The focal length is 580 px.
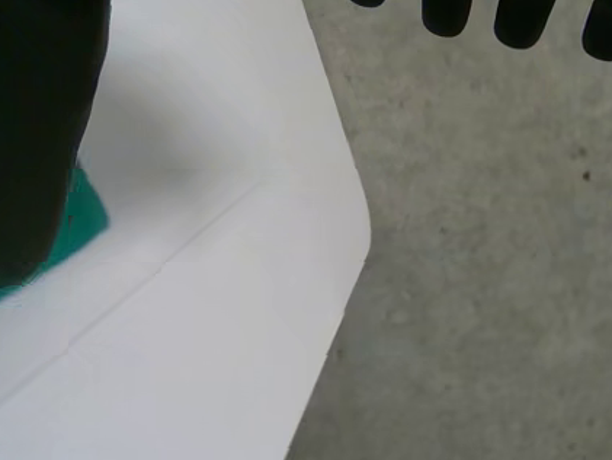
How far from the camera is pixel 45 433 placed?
17.1 cm

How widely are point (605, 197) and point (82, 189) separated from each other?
1.566ft

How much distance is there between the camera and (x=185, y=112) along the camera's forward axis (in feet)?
0.927

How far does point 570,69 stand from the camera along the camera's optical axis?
0.488 m

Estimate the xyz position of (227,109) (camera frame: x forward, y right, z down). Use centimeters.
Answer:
(32.6, -4.4, -6.7)

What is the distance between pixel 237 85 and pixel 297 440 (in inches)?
20.96

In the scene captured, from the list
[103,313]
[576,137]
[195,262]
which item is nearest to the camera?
[103,313]

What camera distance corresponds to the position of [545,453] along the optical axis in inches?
25.33

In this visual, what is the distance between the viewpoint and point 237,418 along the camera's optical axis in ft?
0.866

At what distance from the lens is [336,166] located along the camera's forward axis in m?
0.507

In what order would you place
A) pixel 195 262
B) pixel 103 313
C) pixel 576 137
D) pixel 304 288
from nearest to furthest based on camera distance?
pixel 103 313 → pixel 195 262 → pixel 304 288 → pixel 576 137

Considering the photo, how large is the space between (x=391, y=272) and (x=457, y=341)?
10.7 centimetres

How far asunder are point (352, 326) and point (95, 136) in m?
0.473

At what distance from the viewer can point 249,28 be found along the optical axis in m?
0.384

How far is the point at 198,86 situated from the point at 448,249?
0.360m

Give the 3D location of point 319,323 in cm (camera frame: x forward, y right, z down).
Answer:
(37.9, 0.9, 6.2)

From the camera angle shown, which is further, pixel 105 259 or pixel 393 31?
pixel 393 31

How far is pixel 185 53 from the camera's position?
29.6 cm

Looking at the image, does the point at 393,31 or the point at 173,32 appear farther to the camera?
the point at 393,31

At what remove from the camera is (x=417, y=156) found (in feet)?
1.820

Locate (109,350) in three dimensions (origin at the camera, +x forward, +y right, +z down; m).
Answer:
(0.201, -0.067, 0.041)

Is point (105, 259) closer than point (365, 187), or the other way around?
point (105, 259)

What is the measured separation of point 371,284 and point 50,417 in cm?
47.1
